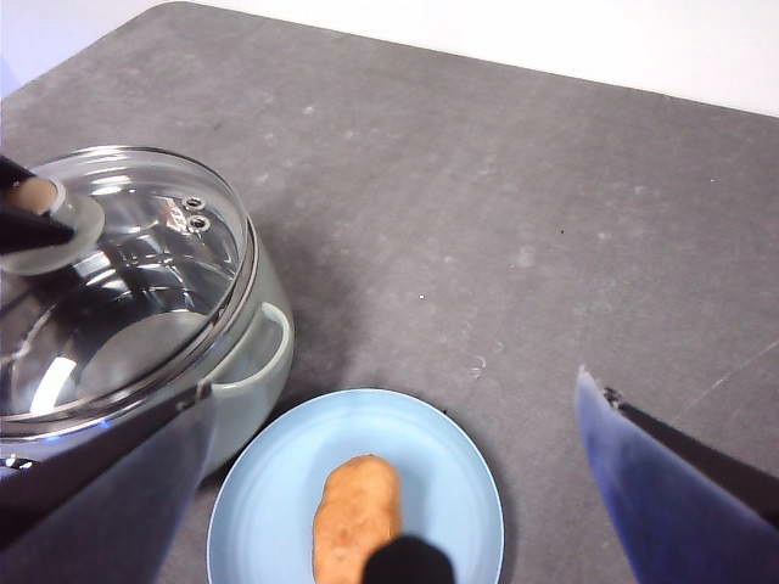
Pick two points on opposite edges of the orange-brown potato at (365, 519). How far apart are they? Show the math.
Actual span: about 5.5 cm
Opposite edges: (314, 519), (401, 519)
Span in pixels = 401 - 314 = 87 px
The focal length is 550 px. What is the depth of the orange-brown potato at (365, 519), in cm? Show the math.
Depth = focal length * actual span / span in pixels = 550 * 5.5 / 87 = 34.8 cm
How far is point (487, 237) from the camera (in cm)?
56.2
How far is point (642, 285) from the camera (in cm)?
51.2
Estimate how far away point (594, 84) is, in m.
0.725
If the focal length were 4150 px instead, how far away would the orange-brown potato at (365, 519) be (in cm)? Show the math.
Depth = focal length * actual span / span in pixels = 4150 * 5.5 / 87 = 262.4 cm
